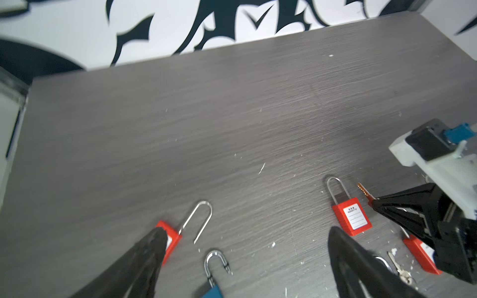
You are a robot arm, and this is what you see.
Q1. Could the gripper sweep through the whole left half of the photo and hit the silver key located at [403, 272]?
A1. No

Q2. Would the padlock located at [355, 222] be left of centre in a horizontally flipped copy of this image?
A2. Yes

